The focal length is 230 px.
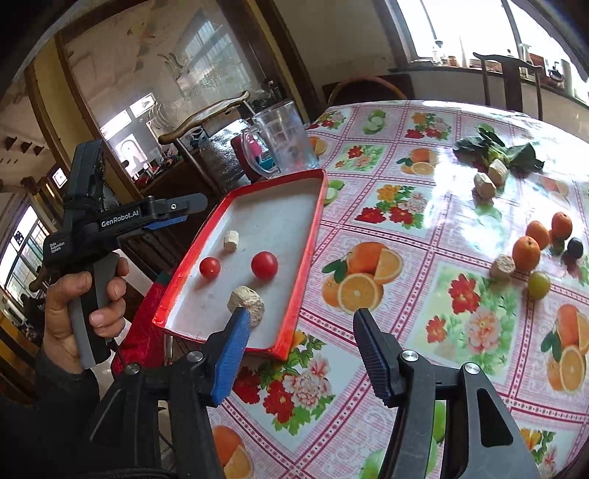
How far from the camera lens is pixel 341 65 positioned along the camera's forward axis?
4.330 ft

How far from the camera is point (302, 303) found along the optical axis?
0.23 meters

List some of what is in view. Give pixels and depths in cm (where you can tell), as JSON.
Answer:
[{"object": "green grape", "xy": [539, 284]}, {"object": "dark fruit", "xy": [575, 247]}, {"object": "red-rimmed white tray", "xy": [316, 221], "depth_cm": 27.7}]

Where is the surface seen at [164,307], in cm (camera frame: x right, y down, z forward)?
(-19.5, 7.7, 27.6)

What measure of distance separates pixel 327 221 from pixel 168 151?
4.474ft

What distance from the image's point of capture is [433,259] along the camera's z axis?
0.676 feet

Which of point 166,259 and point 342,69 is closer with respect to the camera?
point 166,259

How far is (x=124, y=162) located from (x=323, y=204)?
129.7cm

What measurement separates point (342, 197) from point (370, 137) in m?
0.20

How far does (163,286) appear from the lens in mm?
710

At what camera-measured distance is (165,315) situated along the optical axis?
274 mm

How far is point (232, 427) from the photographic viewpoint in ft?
0.52

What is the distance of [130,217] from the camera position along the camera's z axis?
0.14m

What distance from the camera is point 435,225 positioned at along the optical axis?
233 mm

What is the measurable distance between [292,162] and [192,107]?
1272mm

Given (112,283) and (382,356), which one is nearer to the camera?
(382,356)

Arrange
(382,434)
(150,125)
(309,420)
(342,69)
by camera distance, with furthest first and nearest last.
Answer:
1. (342,69)
2. (150,125)
3. (309,420)
4. (382,434)

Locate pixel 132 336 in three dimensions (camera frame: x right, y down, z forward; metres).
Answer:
(-0.564, 0.279, 0.567)
